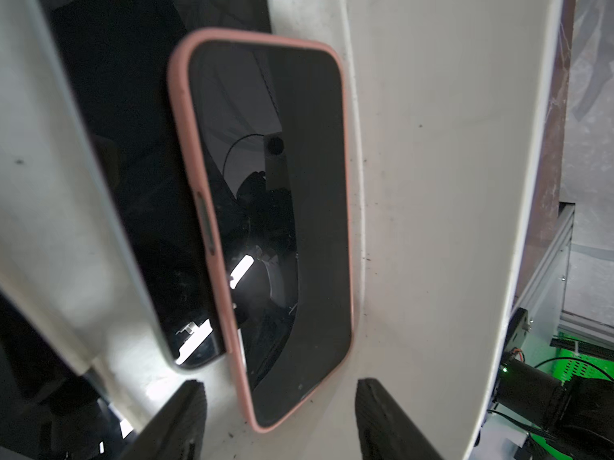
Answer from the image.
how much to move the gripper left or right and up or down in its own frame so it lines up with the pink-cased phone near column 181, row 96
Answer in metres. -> 0.029 m left; 0.087 m up
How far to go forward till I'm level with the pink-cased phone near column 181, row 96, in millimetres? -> 25 mm
